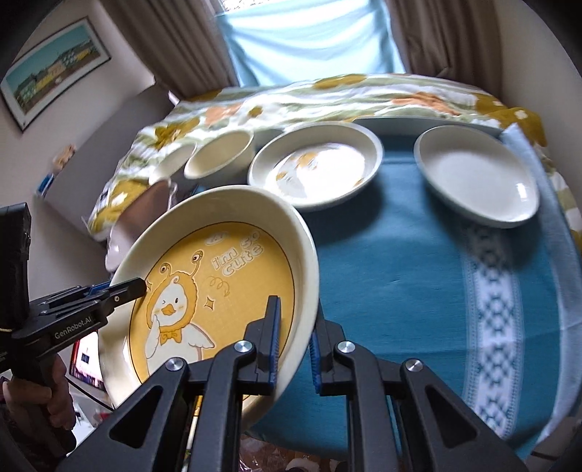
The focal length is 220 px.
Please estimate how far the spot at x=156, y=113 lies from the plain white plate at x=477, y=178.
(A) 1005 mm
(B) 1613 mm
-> B
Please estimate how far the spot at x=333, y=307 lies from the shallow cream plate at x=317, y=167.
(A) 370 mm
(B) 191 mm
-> B
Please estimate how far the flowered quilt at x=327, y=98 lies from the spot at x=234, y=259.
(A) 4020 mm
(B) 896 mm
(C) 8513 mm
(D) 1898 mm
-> B
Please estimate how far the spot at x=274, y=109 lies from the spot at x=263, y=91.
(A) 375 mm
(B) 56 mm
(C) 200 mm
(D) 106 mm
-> A
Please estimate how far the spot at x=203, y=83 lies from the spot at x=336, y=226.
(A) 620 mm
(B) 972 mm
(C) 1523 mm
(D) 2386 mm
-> C
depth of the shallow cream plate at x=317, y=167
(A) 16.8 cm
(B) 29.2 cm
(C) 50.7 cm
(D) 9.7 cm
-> B
